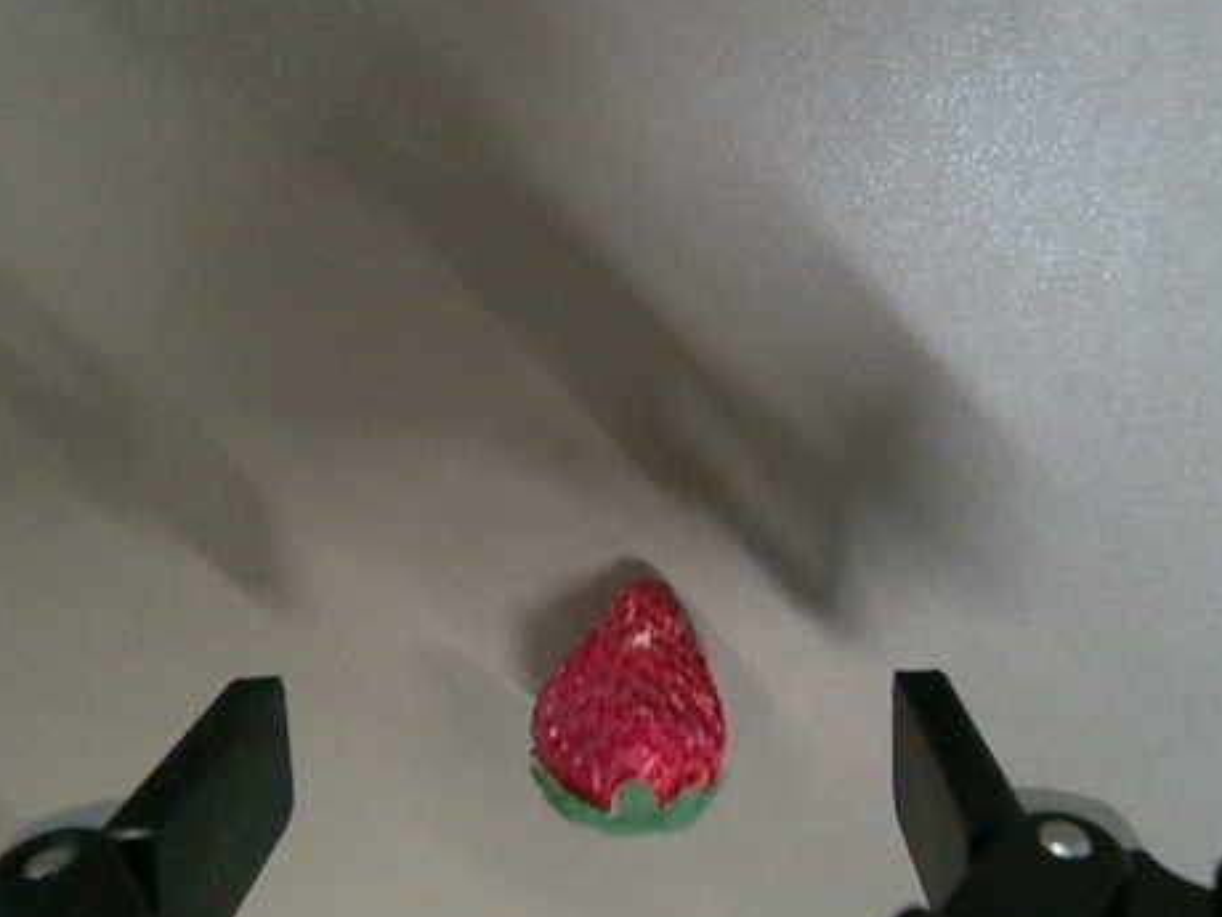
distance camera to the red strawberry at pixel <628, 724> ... 15.6 cm.
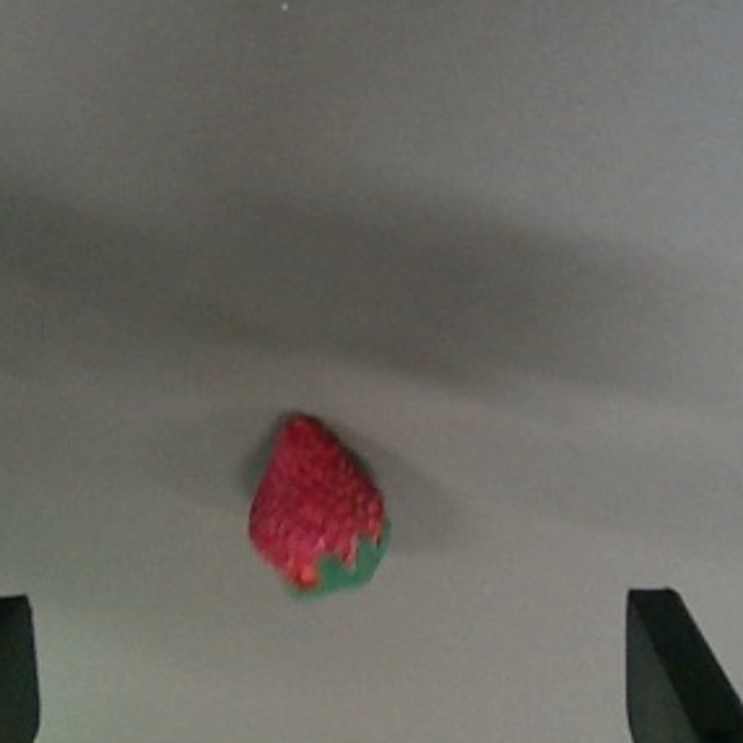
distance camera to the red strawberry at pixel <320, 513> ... 22.4 cm.
